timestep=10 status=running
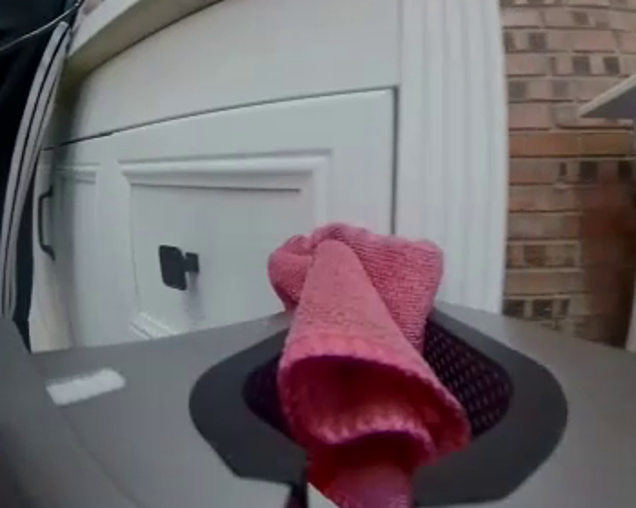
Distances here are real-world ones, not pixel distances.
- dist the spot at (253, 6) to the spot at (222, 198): 136 millimetres
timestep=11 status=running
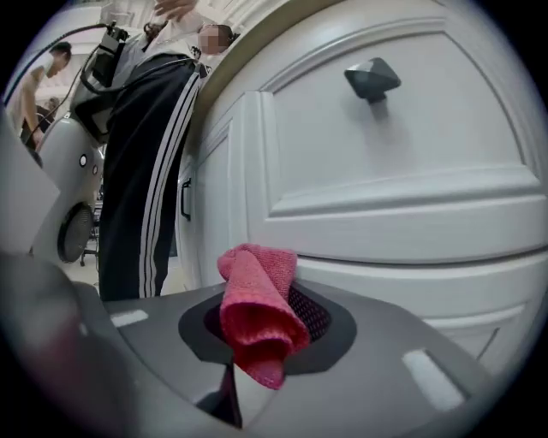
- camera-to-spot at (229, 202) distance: 185 millimetres
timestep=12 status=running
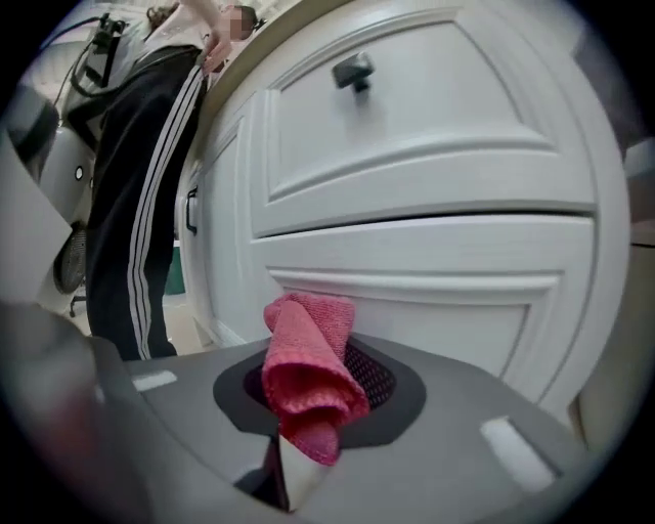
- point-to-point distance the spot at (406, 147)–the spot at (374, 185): 34 millimetres
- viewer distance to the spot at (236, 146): 190 millimetres
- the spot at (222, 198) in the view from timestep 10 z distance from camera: 187 millimetres
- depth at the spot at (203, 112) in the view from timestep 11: 289 millimetres
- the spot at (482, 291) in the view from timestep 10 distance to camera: 114 millimetres
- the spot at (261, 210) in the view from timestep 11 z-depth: 142 millimetres
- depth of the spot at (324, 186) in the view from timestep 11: 95 millimetres
